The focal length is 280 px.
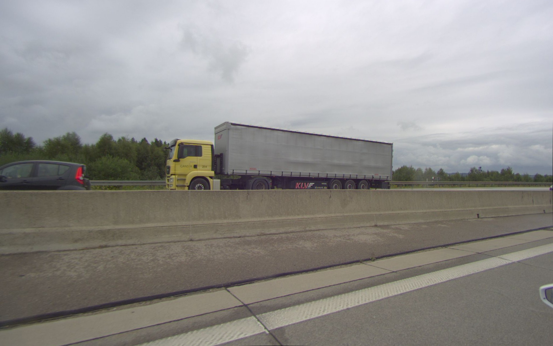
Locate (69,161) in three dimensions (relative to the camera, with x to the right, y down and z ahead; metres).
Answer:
(-26.14, -1.67, 35.52)

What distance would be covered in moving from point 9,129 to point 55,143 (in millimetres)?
9326

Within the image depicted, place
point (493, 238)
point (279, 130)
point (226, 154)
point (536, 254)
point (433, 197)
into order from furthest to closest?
point (279, 130), point (226, 154), point (433, 197), point (493, 238), point (536, 254)

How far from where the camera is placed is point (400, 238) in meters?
6.48

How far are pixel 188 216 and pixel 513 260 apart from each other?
19.9 ft

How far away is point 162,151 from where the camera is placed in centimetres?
5448

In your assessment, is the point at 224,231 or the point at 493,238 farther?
the point at 493,238

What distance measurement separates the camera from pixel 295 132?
1817 cm

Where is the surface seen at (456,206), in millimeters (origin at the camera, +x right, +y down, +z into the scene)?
(6185, 1052, 9869)

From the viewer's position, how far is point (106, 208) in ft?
16.6

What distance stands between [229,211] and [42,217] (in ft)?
10.4

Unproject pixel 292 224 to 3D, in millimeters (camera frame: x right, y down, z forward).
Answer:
(327, 1117, 6701)

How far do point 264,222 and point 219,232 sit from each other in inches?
40.7

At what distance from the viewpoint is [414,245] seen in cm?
603

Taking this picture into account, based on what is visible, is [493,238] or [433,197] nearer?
[493,238]

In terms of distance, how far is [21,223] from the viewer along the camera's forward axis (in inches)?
177

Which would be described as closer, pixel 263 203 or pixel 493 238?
pixel 263 203

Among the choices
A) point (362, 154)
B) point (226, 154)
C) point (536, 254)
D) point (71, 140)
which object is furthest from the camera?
point (71, 140)

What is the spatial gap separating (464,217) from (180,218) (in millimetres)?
9310

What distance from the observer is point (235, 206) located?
243 inches

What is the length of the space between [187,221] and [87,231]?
1.65m

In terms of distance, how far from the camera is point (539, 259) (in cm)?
516

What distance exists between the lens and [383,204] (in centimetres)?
826
